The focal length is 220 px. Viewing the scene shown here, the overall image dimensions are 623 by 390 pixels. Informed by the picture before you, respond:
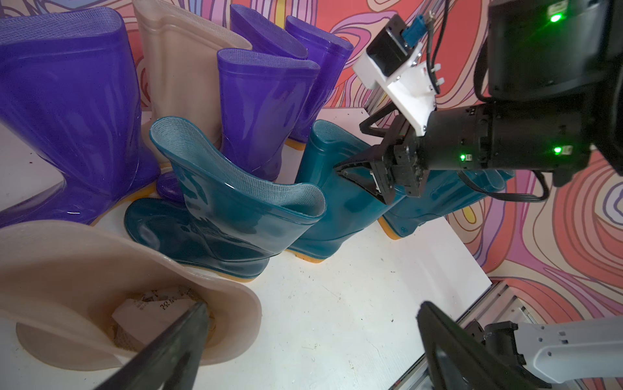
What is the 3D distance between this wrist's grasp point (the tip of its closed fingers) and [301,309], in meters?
0.35

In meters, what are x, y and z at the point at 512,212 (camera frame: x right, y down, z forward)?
(0.547, 0.053, 0.594)

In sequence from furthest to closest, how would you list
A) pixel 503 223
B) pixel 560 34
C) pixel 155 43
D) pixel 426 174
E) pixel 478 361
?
1. pixel 503 223
2. pixel 155 43
3. pixel 426 174
4. pixel 560 34
5. pixel 478 361

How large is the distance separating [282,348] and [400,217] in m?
0.37

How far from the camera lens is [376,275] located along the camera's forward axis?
50.5cm

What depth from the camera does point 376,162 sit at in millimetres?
219

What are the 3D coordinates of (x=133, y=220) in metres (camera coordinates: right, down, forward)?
(-0.292, 0.044, 0.354)

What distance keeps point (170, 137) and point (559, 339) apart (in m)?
0.55

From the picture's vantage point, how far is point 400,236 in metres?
0.56

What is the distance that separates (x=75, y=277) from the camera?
0.566 feet

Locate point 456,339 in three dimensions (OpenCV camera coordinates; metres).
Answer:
(0.048, 0.046, 0.072)

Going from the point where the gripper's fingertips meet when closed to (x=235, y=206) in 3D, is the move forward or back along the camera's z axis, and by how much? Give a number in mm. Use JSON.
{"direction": "forward", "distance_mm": 109}

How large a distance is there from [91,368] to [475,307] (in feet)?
2.48

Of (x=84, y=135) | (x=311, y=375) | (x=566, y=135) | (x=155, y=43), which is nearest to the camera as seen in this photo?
(x=566, y=135)

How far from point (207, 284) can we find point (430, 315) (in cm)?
14.2

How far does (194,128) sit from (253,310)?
6.09 inches

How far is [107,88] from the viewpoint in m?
0.26

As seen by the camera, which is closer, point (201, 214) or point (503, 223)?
point (201, 214)

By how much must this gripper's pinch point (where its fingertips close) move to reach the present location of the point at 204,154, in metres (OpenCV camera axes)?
(-0.096, -0.082, 0.098)

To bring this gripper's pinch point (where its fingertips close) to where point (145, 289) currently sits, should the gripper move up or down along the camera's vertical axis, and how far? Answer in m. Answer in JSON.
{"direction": "down", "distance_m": 0.053}

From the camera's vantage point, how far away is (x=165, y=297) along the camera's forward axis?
0.812 feet

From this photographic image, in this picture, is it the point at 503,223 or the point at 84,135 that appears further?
the point at 503,223

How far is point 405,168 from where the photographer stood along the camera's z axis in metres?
0.22

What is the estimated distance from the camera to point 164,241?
0.35 meters

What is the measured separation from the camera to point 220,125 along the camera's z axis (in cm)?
40.3

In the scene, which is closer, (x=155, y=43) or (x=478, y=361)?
(x=478, y=361)

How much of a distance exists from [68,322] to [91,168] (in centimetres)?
23.8
